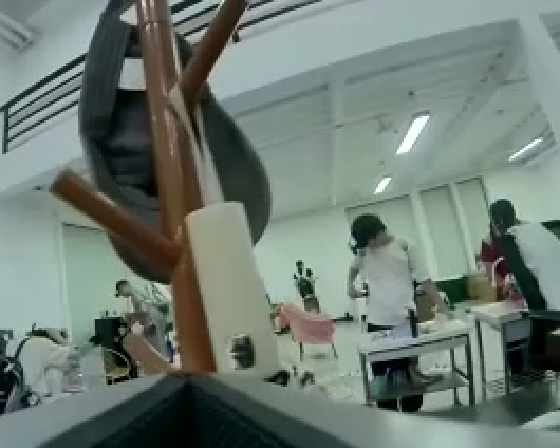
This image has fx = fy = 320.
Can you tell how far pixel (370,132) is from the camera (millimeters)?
3859 mm.

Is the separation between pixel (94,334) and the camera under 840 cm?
Yep.

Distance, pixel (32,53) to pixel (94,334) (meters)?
3.848 m.

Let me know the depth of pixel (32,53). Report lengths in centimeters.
290.8 cm.

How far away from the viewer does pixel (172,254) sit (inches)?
7.1 in.

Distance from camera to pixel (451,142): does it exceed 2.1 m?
Yep.

